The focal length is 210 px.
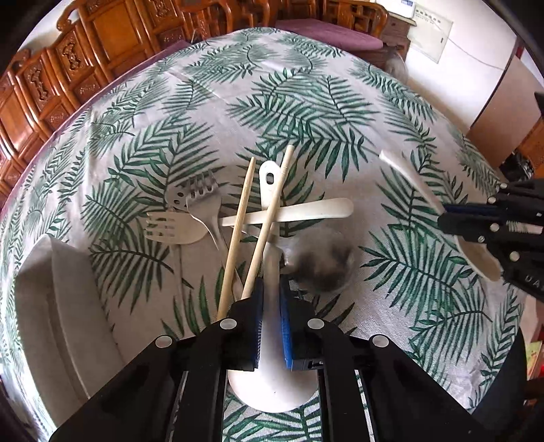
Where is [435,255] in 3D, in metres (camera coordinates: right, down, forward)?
(0.138, 0.020, 0.136)

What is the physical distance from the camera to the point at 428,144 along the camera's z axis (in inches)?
7.18

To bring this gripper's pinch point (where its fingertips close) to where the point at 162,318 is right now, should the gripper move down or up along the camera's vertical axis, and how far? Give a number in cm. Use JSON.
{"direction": "down", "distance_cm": 2.8}

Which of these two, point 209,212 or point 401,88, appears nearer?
point 209,212

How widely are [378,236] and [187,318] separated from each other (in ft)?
0.494

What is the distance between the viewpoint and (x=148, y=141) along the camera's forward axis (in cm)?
19.4

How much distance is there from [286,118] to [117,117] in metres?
0.272

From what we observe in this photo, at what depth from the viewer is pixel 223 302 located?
129 millimetres

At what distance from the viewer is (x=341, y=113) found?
19.7 centimetres

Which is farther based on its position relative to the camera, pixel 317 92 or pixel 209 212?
pixel 317 92

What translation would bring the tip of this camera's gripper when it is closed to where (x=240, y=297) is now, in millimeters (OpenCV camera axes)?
(-20, 9, 2)

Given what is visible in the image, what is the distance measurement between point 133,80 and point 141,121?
22.2cm

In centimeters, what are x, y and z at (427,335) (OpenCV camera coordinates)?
(12.0, 8.0, 11.3)

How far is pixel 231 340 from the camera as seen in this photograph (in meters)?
0.073

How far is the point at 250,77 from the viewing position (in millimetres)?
234

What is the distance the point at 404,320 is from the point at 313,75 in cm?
30.8

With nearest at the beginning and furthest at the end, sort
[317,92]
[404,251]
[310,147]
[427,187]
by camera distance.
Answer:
[427,187], [404,251], [310,147], [317,92]

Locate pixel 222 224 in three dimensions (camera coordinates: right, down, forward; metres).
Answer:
(-0.036, -0.005, 0.150)

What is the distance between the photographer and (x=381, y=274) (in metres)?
0.134

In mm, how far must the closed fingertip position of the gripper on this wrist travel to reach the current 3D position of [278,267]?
15

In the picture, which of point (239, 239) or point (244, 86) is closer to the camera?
point (239, 239)

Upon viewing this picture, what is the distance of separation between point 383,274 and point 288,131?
15.2 cm

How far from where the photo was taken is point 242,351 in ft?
0.224

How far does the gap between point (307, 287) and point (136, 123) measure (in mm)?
287

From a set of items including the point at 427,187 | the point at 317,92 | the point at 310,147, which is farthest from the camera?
the point at 317,92

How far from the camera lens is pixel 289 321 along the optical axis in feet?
0.268

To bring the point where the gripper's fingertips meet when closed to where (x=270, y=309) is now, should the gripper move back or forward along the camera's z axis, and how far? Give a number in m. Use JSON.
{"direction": "back", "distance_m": 0.019}
